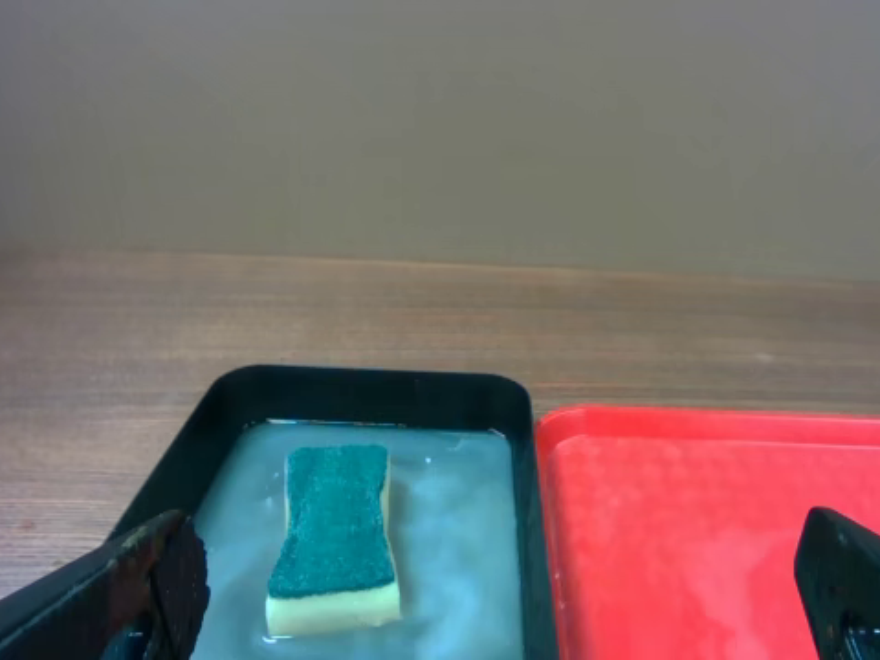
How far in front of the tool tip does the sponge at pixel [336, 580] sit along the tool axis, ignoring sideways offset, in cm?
Close to 11cm.
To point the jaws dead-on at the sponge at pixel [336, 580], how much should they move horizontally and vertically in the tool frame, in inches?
It's 3in to the left and 5in down in the gripper's frame.
